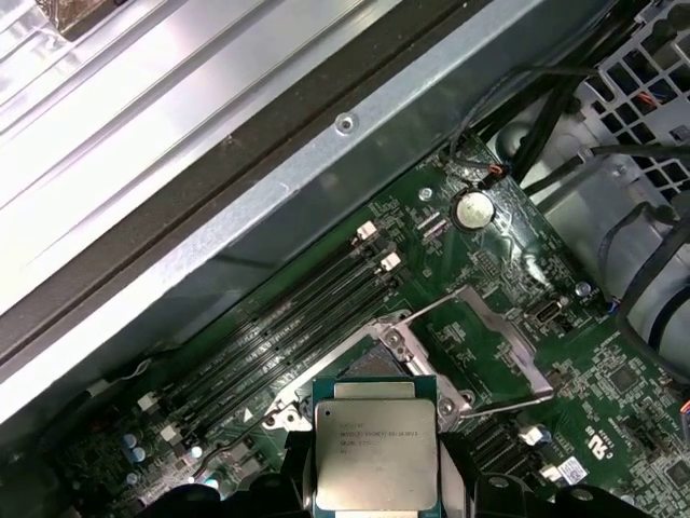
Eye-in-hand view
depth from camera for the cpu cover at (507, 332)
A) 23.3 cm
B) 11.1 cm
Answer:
A
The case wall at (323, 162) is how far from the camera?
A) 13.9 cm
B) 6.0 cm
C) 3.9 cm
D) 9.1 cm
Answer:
D
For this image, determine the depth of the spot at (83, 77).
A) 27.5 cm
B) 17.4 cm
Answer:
A
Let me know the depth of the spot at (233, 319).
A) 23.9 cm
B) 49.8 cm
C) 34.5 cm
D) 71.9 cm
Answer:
A
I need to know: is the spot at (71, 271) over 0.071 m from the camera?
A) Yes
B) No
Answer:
A
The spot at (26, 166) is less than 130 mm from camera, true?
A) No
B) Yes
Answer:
A
